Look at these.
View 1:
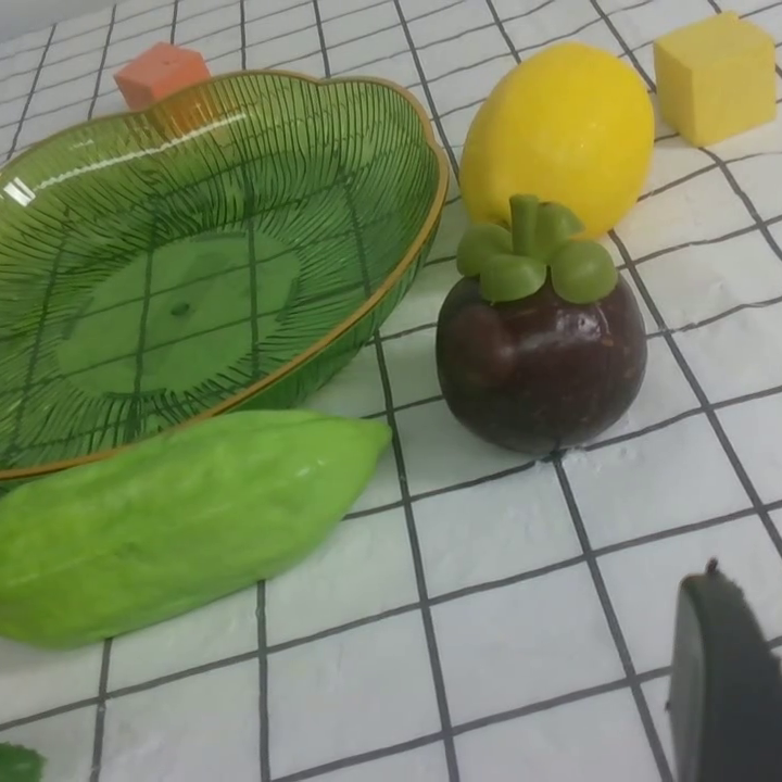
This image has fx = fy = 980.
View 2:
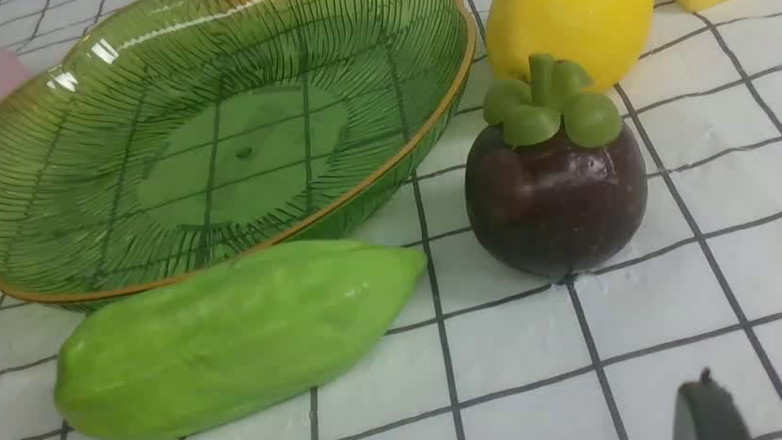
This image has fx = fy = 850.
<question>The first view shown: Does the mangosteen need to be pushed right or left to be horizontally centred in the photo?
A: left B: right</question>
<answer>A</answer>
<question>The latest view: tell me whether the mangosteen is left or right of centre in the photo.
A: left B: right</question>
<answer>B</answer>
